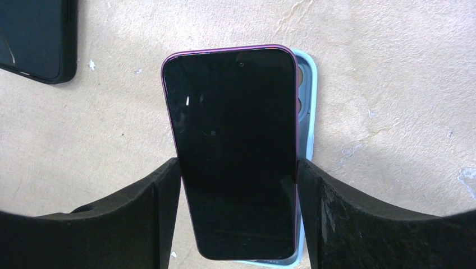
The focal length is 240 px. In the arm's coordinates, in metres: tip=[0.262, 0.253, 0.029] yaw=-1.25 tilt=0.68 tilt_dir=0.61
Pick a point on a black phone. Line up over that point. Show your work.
Black phone: pixel (39, 22)
Going straight down, the gripper lands at: (239, 163)
Error right in the image ≈ -0.137 m
Error up in the image ≈ 0.088 m
Image right, in the arm's axes = (cos(yaw), sin(yaw)) = (cos(-1.25), sin(-1.25)) = (0.315, -0.949)
Image up, in the arm's axes = (-sin(yaw), cos(yaw)) = (0.949, 0.315)
Move = error right × image right + error up × image up = -0.137 × (0.315, -0.949) + 0.088 × (0.949, 0.315) = (0.040, 0.158) m
Target = tip + move = (0.262, 0.253) + (0.040, 0.158) = (0.302, 0.411) m
Distance to move = √(0.040² + 0.158²) = 0.163 m
Lined up before moving (within 0.02 m)? 0.163 ≥ 0.02, so no
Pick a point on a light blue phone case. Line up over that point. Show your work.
Light blue phone case: pixel (308, 88)
Going straight down, the gripper lands at: (239, 163)
Error right in the image ≈ 0.039 m
Error up in the image ≈ 0.044 m
Image right, in the arm's axes = (cos(yaw), sin(yaw)) = (cos(-1.25), sin(-1.25)) = (0.315, -0.949)
Image up, in the arm's axes = (-sin(yaw), cos(yaw)) = (0.949, 0.315)
Move = error right × image right + error up × image up = 0.039 × (0.315, -0.949) + 0.044 × (0.949, 0.315) = (0.054, -0.023) m
Target = tip + move = (0.262, 0.253) + (0.054, -0.023) = (0.316, 0.230) m
Distance to move = √(0.054² + (-0.023)²) = 0.059 m
Lined up before moving (within 0.02 m)? 0.059 ≥ 0.02, so no
